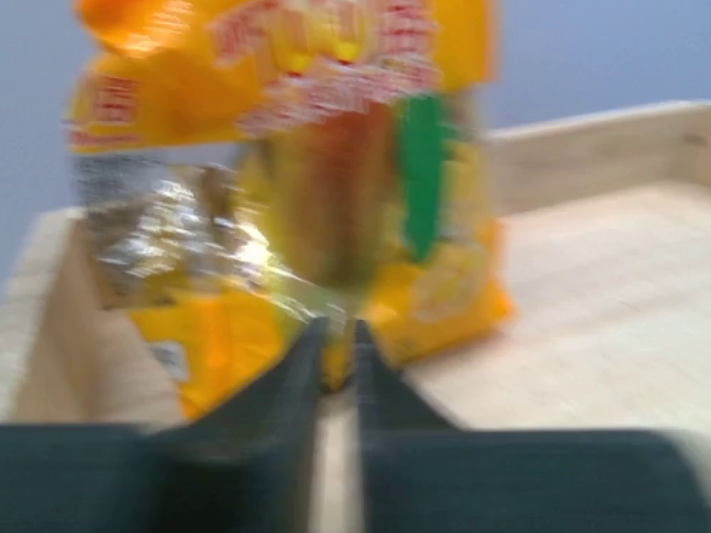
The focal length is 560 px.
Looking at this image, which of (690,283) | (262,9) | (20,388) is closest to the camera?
(262,9)

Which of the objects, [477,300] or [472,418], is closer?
[472,418]

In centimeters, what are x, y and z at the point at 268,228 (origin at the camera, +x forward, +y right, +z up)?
(15.9, -2.5, 1.1)

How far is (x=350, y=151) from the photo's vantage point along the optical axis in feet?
0.508

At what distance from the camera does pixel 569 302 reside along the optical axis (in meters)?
0.245

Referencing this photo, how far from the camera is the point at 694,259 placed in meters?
0.268

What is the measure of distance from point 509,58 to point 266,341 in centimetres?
33.4

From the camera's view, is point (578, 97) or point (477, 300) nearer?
point (477, 300)

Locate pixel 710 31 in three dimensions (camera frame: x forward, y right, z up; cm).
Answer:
(47.7, 31.0, 20.5)

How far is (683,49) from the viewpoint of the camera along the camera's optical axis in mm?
473

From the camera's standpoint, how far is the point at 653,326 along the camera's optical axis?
0.224 m

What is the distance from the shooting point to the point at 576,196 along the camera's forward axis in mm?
350

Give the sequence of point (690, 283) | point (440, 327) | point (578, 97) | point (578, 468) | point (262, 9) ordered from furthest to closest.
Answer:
point (578, 97), point (690, 283), point (440, 327), point (262, 9), point (578, 468)

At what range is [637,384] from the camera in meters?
0.194

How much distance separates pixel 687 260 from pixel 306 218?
0.207 meters

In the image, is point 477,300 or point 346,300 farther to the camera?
point 477,300

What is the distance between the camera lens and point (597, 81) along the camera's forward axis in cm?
45.1

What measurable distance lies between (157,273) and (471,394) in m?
0.113

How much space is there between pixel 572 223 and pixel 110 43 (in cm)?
25.9

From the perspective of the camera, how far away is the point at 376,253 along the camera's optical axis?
0.556 ft

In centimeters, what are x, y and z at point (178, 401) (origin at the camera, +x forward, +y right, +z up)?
(20.6, -6.5, -5.0)

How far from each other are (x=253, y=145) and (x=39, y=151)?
219 mm

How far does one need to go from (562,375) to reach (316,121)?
0.128 meters
